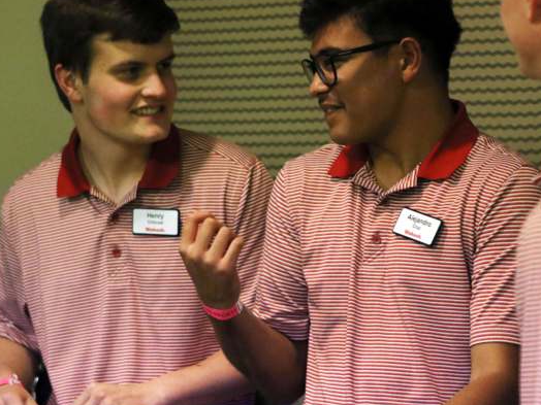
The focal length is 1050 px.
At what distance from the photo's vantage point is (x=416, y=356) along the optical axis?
2238 millimetres

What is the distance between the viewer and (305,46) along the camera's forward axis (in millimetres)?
3467

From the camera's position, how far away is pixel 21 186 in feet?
9.69

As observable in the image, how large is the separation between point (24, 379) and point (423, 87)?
54.4 inches

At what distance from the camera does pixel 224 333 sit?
2394mm

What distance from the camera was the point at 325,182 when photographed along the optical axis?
2460mm

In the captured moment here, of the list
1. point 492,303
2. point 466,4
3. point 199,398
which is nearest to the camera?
point 492,303

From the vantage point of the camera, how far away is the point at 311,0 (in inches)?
95.0

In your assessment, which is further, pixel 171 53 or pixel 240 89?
pixel 240 89

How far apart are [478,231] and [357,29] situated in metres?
0.53

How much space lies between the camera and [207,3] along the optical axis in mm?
3565

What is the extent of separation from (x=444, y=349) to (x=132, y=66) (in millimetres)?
1082

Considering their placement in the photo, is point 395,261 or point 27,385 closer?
point 395,261

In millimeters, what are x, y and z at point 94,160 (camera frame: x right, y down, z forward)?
(-479, -115, 2847)

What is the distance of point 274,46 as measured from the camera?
3.50 metres

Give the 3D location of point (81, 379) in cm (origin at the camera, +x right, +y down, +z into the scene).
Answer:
(-49, 46, 274)

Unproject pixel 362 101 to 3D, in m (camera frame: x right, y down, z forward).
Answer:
(0.20, -0.22, 2.32)

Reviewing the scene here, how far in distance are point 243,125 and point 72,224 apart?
92cm

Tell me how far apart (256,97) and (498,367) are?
1673 millimetres

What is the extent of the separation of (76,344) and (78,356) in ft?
0.10

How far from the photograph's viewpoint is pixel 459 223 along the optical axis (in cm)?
220

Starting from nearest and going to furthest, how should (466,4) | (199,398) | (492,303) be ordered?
(492,303), (199,398), (466,4)
